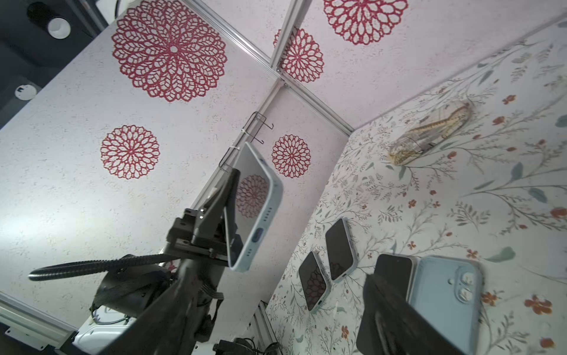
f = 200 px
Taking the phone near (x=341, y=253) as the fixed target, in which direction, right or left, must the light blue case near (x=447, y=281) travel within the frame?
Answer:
Left
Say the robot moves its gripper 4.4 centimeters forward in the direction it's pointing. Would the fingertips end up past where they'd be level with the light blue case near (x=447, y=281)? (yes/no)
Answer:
No
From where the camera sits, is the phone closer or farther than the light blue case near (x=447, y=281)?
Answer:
Farther
